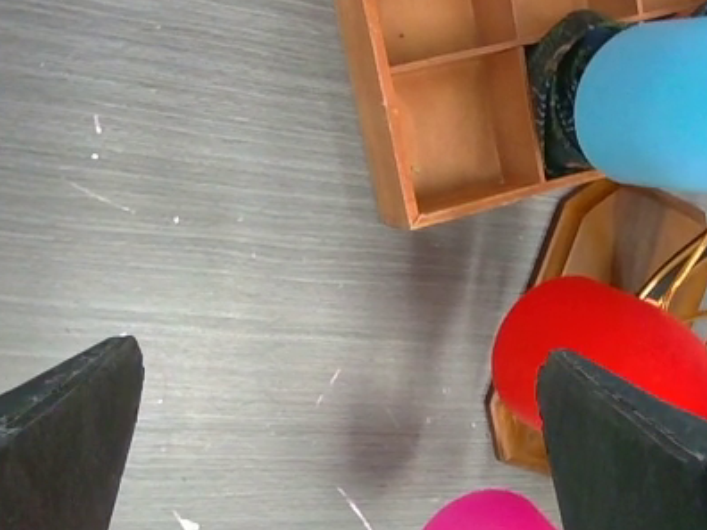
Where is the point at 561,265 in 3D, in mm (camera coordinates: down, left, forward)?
(0, -141, 477)

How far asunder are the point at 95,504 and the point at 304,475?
336 millimetres

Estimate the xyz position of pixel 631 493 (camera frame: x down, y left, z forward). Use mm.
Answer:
(33, -41, 102)

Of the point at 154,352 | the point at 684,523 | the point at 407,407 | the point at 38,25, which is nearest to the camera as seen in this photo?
the point at 684,523

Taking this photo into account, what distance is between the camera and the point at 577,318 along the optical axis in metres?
0.32

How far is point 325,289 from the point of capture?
0.43 m

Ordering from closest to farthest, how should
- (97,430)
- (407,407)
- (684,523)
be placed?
1. (684,523)
2. (97,430)
3. (407,407)

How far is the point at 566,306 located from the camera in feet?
1.06

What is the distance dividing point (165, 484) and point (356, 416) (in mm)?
125

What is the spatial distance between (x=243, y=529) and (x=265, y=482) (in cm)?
3.3

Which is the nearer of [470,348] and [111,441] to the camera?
[111,441]

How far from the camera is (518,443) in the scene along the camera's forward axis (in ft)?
1.58

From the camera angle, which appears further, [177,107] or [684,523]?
[177,107]

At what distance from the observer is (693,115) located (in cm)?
28.9

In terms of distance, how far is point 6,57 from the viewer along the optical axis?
366 mm

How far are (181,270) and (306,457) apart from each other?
0.472 ft

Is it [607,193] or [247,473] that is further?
[607,193]

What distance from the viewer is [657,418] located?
0.330ft

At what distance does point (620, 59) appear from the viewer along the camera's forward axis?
0.33m

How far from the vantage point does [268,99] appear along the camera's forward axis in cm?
41.0

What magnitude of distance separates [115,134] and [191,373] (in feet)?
0.47

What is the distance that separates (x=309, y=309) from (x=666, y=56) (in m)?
0.24

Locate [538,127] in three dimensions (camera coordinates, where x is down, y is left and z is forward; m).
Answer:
(-0.080, -0.107, 0.408)
